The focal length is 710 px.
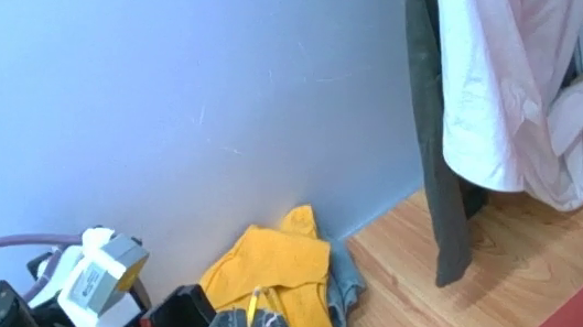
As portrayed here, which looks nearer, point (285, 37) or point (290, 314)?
point (290, 314)

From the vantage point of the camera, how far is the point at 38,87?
75.1 centimetres

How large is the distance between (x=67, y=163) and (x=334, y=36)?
358 millimetres

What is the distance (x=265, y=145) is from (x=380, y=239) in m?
0.193

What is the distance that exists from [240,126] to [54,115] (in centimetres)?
22.7

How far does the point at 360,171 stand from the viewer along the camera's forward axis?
0.996 m

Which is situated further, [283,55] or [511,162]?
[283,55]

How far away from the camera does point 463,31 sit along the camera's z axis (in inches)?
23.64

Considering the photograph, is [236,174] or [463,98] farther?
[236,174]

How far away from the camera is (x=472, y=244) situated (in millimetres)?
863

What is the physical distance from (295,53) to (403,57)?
0.161 m

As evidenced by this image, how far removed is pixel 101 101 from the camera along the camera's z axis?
0.791 meters

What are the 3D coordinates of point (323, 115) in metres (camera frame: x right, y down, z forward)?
(0.040, -0.060, 0.936)

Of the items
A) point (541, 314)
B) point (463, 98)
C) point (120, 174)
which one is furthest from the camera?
point (120, 174)

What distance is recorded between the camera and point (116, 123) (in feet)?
2.645

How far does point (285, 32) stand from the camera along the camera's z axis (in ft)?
2.851

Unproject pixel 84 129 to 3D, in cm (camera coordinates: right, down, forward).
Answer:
(-23.3, -3.8, 79.2)

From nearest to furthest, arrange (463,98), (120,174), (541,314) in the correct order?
(463,98) < (541,314) < (120,174)

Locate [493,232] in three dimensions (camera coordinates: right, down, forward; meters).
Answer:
(0.242, 0.085, 0.868)

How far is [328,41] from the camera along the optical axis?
0.901 metres

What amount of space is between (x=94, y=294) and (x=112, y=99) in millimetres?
406

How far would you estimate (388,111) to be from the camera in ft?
3.222

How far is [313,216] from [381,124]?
155 millimetres
